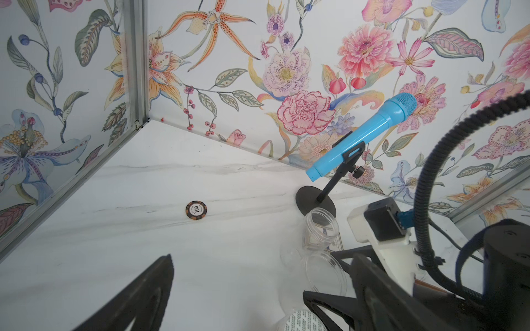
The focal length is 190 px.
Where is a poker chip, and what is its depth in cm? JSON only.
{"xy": [196, 208], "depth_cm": 36.8}
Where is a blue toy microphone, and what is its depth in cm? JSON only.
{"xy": [398, 107], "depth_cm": 33.6}
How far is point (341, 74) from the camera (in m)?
0.474
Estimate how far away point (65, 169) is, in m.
0.364
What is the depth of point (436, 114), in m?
0.529
